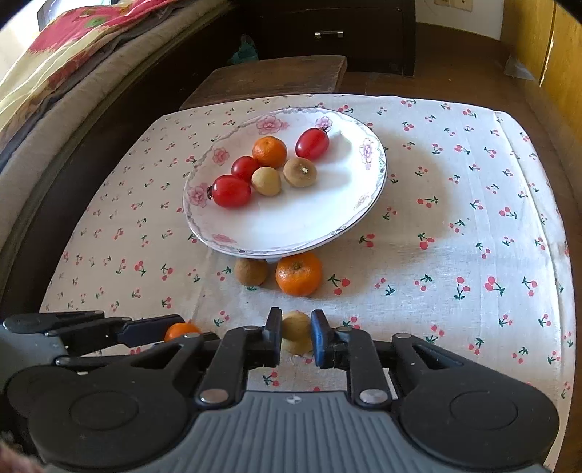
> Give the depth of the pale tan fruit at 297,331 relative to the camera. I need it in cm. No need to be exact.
About 13 cm from the camera.
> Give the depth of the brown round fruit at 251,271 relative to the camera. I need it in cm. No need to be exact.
About 20 cm from the camera.
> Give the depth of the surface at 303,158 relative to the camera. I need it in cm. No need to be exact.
About 23 cm from the camera.
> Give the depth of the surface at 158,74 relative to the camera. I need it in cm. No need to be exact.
About 43 cm from the camera.
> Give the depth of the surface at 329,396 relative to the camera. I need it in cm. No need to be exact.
About 6 cm from the camera.
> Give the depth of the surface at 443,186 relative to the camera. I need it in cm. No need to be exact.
About 22 cm from the camera.
